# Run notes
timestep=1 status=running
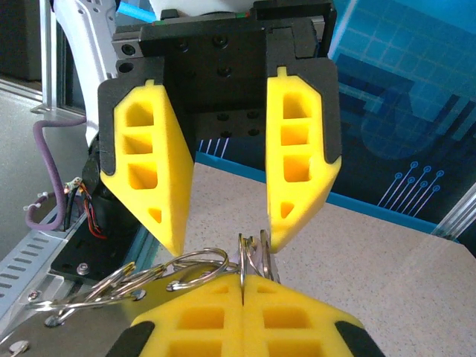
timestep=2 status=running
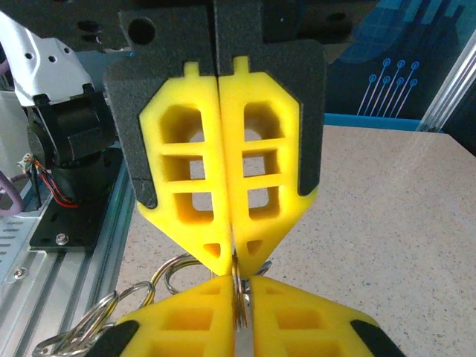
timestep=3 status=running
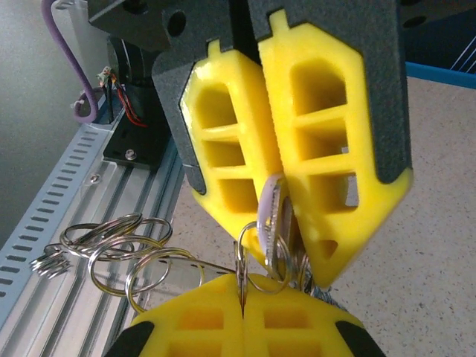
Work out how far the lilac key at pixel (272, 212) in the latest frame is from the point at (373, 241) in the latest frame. approximately 32.4 cm
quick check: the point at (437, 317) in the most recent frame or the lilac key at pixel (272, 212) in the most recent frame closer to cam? the lilac key at pixel (272, 212) in the most recent frame
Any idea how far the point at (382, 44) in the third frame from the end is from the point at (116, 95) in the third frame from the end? approximately 61.0 cm
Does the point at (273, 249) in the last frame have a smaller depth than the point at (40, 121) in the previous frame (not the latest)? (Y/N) Y
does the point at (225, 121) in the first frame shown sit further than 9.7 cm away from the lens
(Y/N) Y
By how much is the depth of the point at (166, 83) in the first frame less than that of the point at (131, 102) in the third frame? 25.2 cm
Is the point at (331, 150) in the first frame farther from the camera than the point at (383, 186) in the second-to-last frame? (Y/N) N
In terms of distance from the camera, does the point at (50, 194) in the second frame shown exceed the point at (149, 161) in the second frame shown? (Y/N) Y
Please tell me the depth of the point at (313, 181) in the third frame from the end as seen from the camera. approximately 10.1 cm
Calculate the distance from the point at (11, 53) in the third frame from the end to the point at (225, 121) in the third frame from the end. approximately 283.3 cm
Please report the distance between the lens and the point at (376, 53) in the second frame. approximately 64.1 cm
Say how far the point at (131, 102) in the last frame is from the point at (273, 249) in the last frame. approximately 35.3 cm
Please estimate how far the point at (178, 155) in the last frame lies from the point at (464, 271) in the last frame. approximately 37.3 cm
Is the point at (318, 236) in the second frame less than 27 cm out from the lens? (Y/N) N
